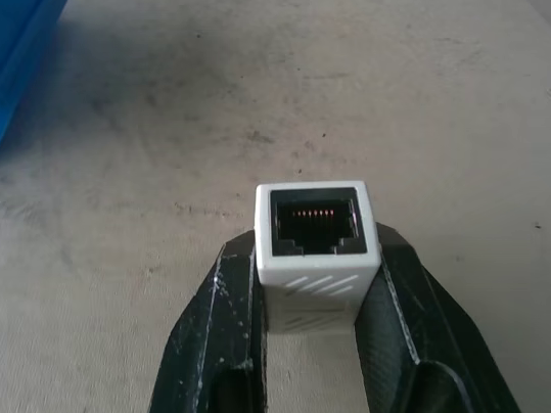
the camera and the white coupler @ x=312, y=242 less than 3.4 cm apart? no
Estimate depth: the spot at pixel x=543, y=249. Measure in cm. 12.9
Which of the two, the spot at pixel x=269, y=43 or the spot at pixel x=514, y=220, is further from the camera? spot at pixel x=269, y=43
